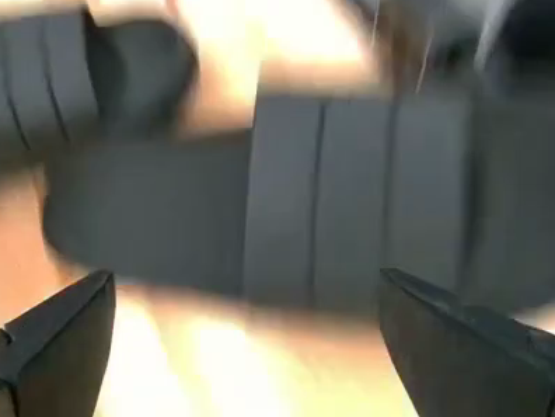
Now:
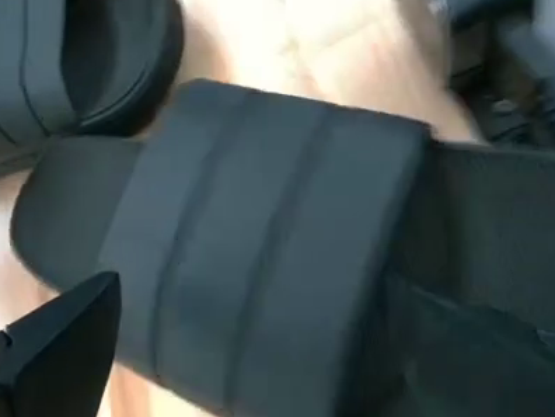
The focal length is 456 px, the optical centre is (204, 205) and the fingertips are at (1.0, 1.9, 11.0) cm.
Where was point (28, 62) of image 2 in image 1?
[52, 76]
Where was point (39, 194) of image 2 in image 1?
[68, 194]
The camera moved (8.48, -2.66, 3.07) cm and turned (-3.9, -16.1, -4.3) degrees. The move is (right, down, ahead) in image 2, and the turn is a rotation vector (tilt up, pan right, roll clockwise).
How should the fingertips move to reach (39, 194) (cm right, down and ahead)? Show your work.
Same point in image 1: (68, 194)
Lens distortion: small
With the camera's turn undone = (68, 194) rotated by (3.9, 16.1, 4.3) degrees = (202, 159)
Disparity in x = 202 − 39 = 163 px
Pixels from centre = 202 − 204 = -2 px
Depth = (focal length × move right − pixels from centre × move ahead) / disparity = (456 × 8.48 − (-2) × 3.07) / 163 = (3866.88 − (-6.14)) / 163 = 3873.02 / 163 = 23.8 cm
Right of the camera = (x − centre x) × depth / focal length = (39 − 204) × 23.8 / 456 = -8.6 cm
Down from the camera = (y − centre y) × depth / focal length = (194 − 205) × 23.8 / 456 = -0.6 cm
From the fingertips = (right, down, depth) − fingertips = (-8.6, -0.6, 23.8) − (1.0, 1.9, 11.0) = (-9.6, -2.5, 12.8) cm
Is that point where the fingertips would close? no
